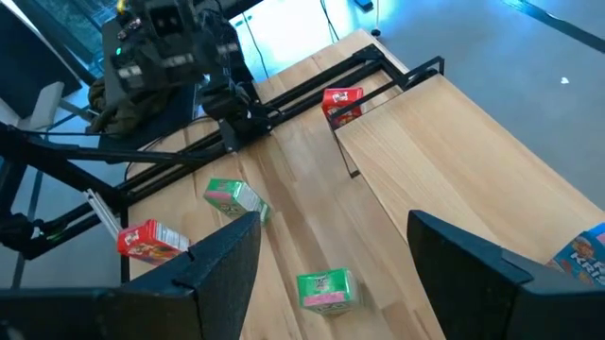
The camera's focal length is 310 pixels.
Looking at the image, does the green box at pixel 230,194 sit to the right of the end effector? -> no
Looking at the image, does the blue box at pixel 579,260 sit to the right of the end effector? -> yes
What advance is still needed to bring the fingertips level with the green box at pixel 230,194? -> approximately 38.5cm
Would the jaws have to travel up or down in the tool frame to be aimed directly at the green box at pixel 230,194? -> down
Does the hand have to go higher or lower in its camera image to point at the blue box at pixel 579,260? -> down
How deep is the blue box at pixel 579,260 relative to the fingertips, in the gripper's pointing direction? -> approximately 10.7cm
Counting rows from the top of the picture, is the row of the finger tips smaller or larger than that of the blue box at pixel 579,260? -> smaller
